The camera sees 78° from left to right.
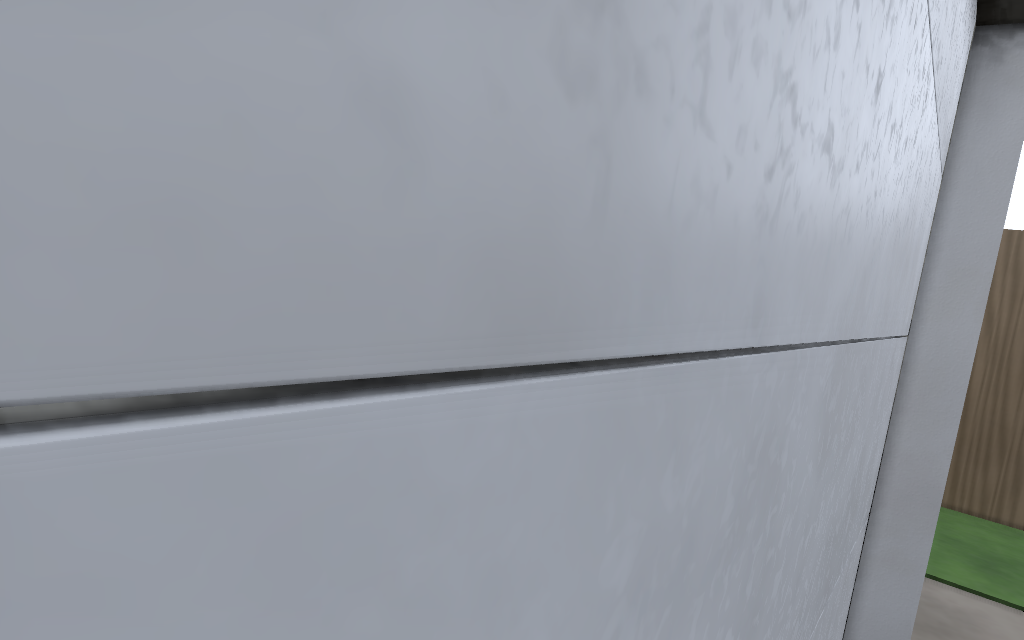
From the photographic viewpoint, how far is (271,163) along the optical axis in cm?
11.7

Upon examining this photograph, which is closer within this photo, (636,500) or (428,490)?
(428,490)

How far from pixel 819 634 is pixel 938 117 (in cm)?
109.1

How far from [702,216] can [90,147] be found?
263 mm

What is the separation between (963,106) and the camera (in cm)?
174.3

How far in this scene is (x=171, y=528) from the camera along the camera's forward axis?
114mm

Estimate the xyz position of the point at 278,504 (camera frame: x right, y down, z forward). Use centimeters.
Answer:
(-4.9, 3.9, 13.2)

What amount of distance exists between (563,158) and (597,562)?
0.582 ft

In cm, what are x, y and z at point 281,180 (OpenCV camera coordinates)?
(-4.4, -2.7, 12.0)

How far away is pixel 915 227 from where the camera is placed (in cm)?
135.4

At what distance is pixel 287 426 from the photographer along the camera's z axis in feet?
0.429

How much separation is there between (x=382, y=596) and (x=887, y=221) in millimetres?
980

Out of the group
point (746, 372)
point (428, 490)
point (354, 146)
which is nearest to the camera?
point (354, 146)

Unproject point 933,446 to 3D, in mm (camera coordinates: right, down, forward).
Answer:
(1188, 357, 1771)

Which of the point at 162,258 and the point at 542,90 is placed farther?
the point at 542,90

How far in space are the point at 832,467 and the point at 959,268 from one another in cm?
118.5

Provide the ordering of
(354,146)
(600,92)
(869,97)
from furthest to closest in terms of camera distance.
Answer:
(869,97), (600,92), (354,146)

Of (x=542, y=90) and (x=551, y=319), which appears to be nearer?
(x=542, y=90)

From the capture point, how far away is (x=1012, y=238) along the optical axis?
382.8 cm

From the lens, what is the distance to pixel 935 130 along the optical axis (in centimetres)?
132.0

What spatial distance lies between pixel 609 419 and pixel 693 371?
3.75 inches

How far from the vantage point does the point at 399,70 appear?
0.138m

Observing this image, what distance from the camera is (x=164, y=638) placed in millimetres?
117
